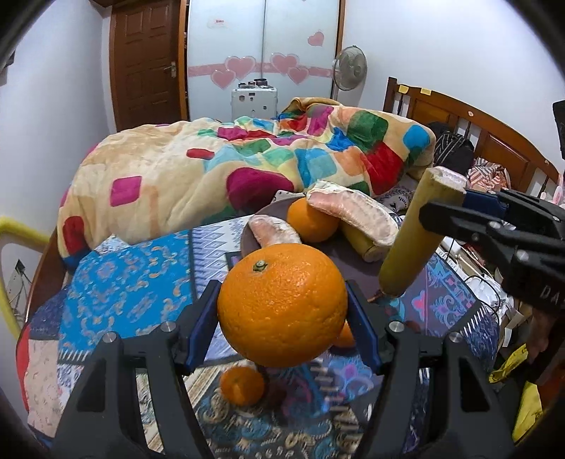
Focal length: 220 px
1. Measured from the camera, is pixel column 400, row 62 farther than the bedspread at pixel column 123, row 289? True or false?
true
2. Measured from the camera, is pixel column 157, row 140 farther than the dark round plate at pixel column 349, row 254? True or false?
true
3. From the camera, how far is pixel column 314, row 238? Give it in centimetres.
25.1 cm
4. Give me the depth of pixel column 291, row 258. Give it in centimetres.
9.8 cm
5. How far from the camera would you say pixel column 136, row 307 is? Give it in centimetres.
18.5 cm
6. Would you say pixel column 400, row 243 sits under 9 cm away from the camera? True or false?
false
